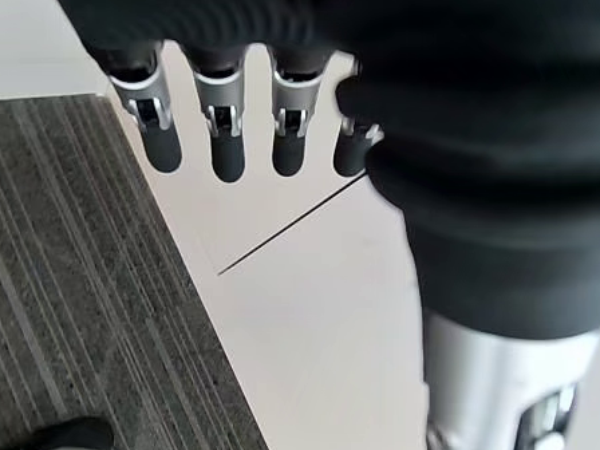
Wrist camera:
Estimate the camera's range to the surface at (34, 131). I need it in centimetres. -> ~69.8 centimetres
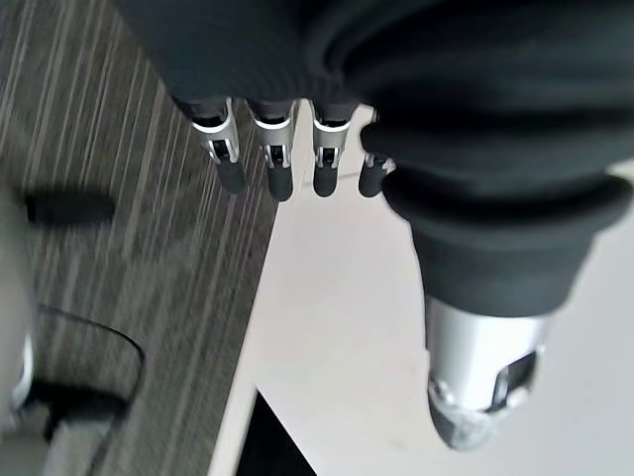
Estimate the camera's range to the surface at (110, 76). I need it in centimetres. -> ~53.8 centimetres
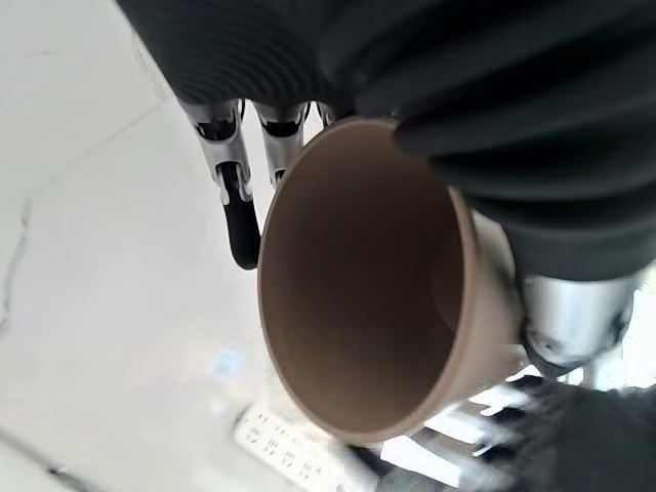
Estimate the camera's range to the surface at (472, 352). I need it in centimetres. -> ~7.0 centimetres
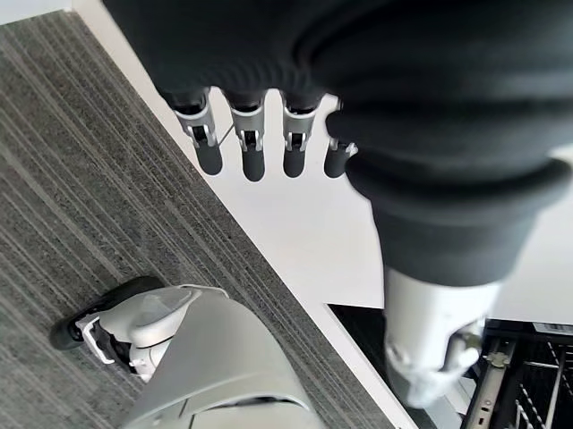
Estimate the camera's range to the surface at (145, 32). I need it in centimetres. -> ~5.4 centimetres
